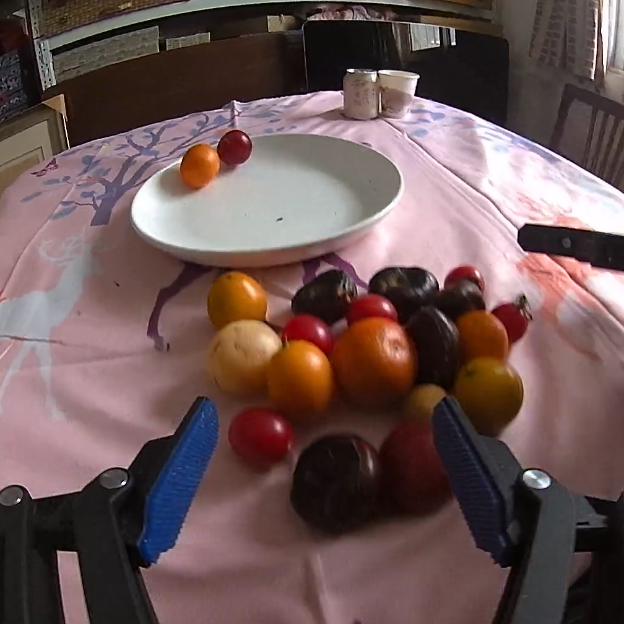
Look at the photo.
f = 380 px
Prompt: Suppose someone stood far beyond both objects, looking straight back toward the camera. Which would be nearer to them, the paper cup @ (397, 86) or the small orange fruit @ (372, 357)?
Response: the paper cup

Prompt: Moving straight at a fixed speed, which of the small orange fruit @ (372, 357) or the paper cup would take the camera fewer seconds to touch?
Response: the small orange fruit

